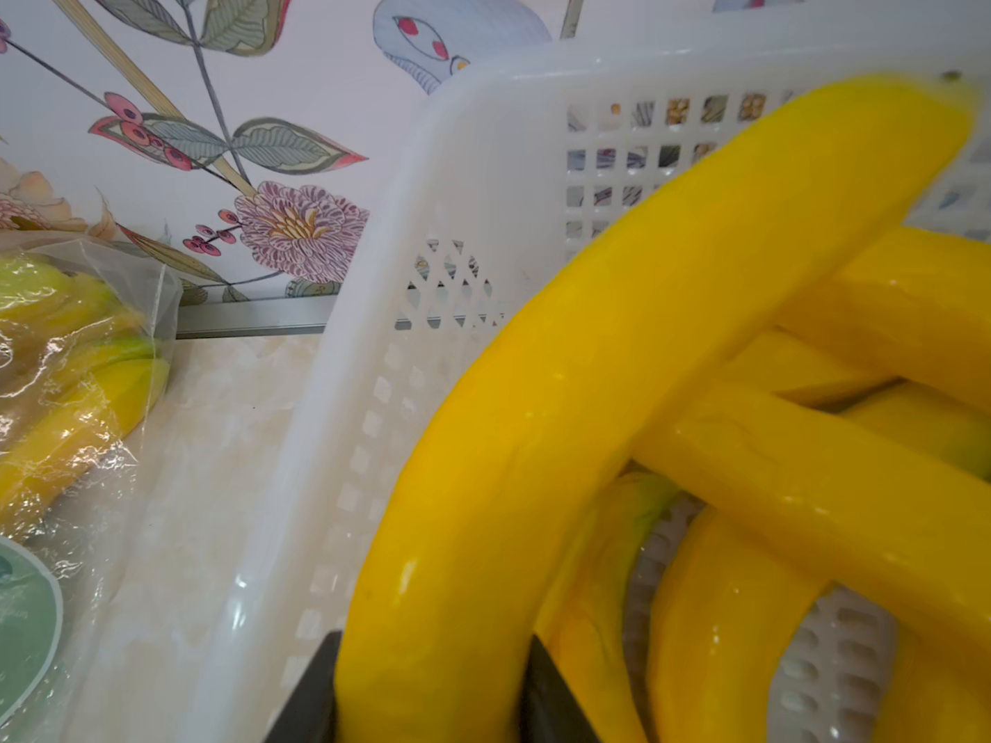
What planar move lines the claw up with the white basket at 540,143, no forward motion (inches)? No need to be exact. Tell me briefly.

Adjust 1 inch to the right and 4 inches up.

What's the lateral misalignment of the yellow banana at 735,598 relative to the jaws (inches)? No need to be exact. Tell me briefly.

From here, 3 inches to the right.

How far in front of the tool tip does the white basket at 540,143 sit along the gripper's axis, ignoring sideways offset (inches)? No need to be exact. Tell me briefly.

5 inches more.

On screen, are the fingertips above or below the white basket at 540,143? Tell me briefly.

The fingertips appear below the white basket at 540,143 in the camera image.

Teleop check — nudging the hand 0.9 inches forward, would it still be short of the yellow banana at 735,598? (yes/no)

yes

